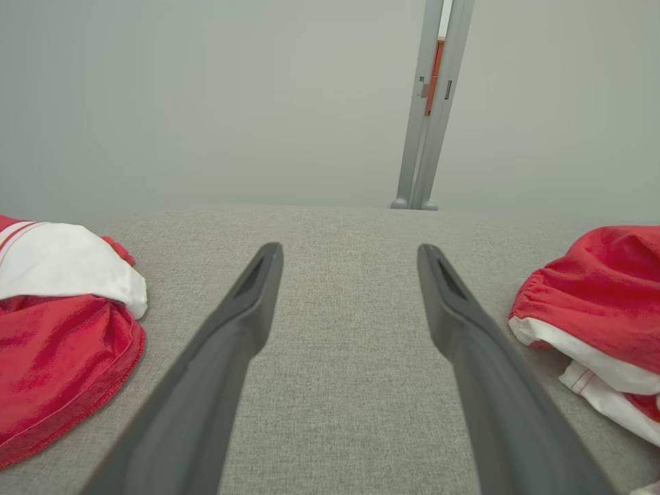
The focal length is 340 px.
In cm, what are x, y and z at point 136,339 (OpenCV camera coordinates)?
(-13.5, 6.5, 23.8)

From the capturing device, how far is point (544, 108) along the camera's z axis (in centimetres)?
63.7

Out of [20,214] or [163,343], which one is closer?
[163,343]

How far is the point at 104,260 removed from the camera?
26.7 centimetres

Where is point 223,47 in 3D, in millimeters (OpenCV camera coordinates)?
(-193, -362, 592)

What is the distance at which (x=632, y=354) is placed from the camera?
0.642 feet

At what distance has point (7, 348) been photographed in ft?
0.694

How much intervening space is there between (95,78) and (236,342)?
2.506ft

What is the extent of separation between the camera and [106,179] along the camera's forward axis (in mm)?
731

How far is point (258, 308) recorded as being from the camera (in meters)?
0.082

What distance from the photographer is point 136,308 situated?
0.263 metres

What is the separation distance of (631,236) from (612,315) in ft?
0.190

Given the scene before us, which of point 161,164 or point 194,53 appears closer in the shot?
point 194,53

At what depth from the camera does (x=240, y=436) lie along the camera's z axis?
20.3 centimetres

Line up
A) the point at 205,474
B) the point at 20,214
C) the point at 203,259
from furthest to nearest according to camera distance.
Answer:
the point at 20,214, the point at 203,259, the point at 205,474

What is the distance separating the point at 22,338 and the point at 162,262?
0.131m

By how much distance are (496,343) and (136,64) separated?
0.753 m

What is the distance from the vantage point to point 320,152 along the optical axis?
0.702m

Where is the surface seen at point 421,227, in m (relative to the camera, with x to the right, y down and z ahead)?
(0.112, -0.026, 0.411)

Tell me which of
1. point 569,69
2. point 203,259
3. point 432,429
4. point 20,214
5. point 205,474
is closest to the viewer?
point 205,474

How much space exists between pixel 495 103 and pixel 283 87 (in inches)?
16.27

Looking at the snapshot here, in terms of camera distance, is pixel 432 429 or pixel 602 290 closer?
pixel 432 429

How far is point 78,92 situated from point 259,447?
29.23 inches
